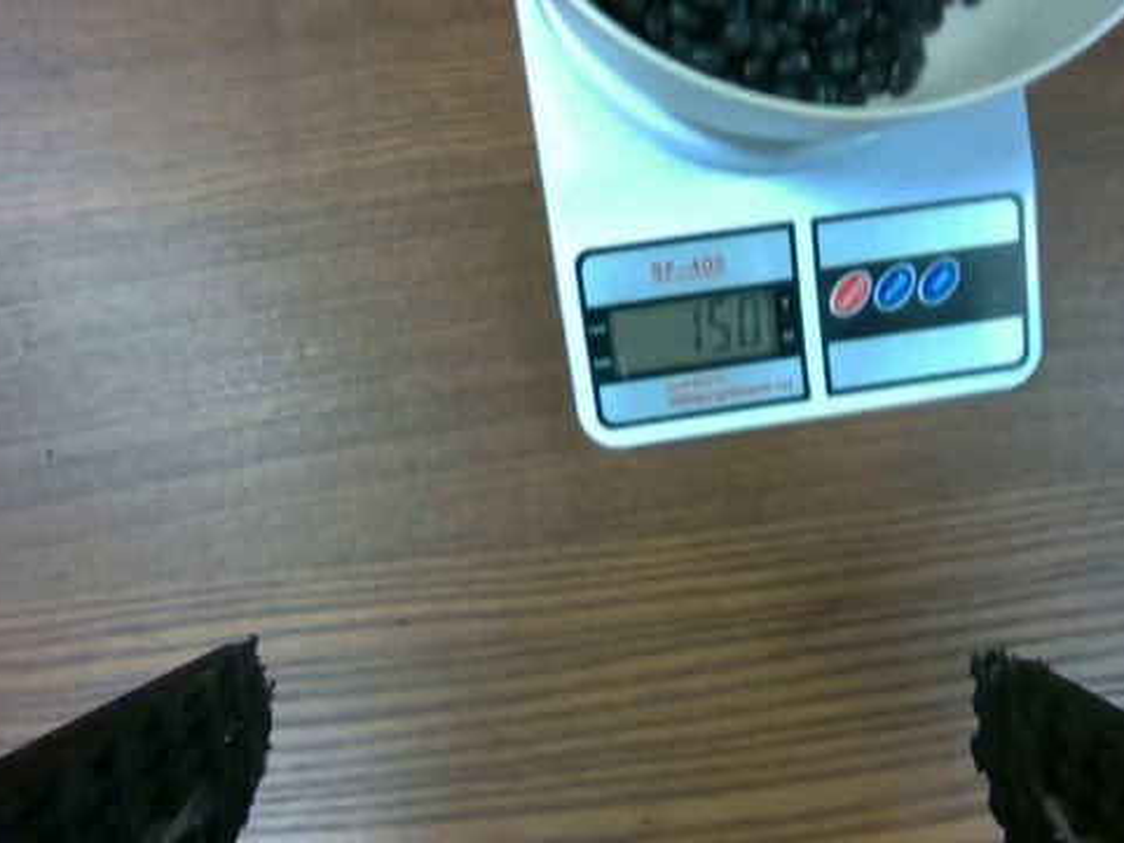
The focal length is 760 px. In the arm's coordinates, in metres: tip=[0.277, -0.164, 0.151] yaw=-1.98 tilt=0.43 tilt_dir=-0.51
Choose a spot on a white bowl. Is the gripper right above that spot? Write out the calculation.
White bowl: pixel (790, 115)
Going straight down, the gripper lands at: (613, 508)
Error right in the picture ~ 0.033 m
Error up in the picture ~ 0.094 m
Picture right, in the arm's axes = (cos(yaw), sin(yaw)) = (cos(-1.98), sin(-1.98)) = (-0.398, -0.917)
Picture up, in the arm's axes = (-sin(yaw), cos(yaw)) = (0.917, -0.398)
Move = error right * picture right + error up * picture up = 0.033 * (-0.398, -0.917) + 0.094 * (0.917, -0.398) = (0.073, -0.068) m
New position = tip + move = (0.277, -0.164) + (0.073, -0.068) = (0.350, -0.232) m
Distance to move = sqrt(0.073**2 + (-0.068)**2) = 0.100 m
Lined up (within 0.02 m)? 0.100 >= 0.02, so no
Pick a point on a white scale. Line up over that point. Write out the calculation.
White scale: pixel (989, 352)
Going straight down, the gripper lands at: (613, 508)
Error right in the picture ~ 0.121 m
Error up in the picture ~ 0.053 m
Picture right, in the arm's axes = (cos(yaw), sin(yaw)) = (cos(-1.98), sin(-1.98)) = (-0.398, -0.917)
Picture up, in the arm's axes = (-sin(yaw), cos(yaw)) = (0.917, -0.398)
Move = error right * picture right + error up * picture up = 0.121 * (-0.398, -0.917) + 0.053 * (0.917, -0.398) = (0.000, -0.132) m
New position = tip + move = (0.277, -0.164) + (0.000, -0.132) = (0.277, -0.296) m
Distance to move = sqrt(0.000**2 + (-0.132)**2) = 0.132 m
Lined up to begin with (within 0.02 m)? 0.132 >= 0.02, so no
